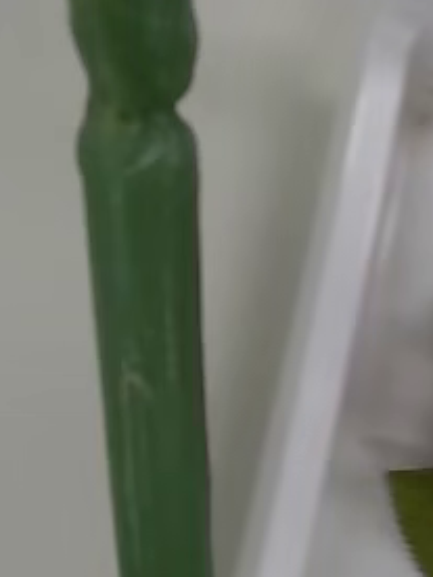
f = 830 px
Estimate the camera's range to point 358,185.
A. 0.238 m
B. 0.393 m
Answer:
A. 0.238 m
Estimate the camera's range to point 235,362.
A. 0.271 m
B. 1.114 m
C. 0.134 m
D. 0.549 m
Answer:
A. 0.271 m
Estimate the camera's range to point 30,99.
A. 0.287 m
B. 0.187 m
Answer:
A. 0.287 m
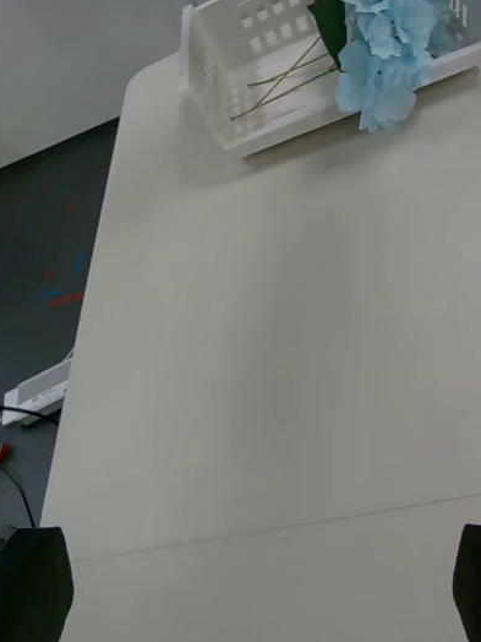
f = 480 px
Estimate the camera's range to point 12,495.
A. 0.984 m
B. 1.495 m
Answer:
B. 1.495 m
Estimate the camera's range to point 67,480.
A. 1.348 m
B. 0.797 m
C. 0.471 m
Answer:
C. 0.471 m
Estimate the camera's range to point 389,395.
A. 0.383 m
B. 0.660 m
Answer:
A. 0.383 m
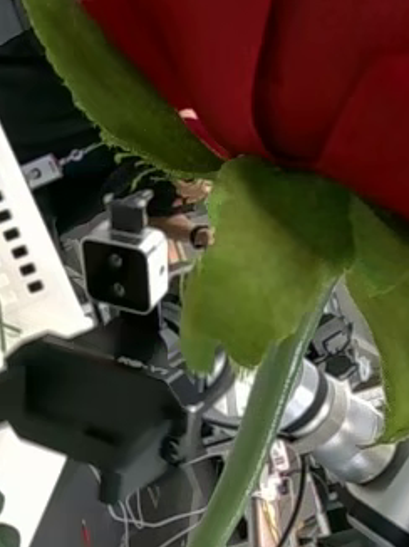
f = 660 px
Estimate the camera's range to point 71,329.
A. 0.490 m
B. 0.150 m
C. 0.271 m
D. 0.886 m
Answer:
D. 0.886 m
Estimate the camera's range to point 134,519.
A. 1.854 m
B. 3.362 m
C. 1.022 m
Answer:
B. 3.362 m
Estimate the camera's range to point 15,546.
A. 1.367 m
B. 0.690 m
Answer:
B. 0.690 m
